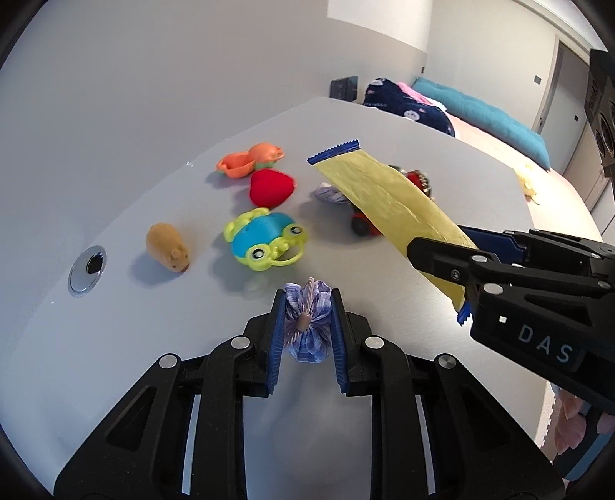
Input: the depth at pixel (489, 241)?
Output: I'd say 4.3 inches.
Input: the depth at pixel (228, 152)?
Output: I'd say 12.0 inches.
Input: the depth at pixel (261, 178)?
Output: I'd say 8.8 inches.
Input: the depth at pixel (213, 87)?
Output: I'd say 10.0 inches.
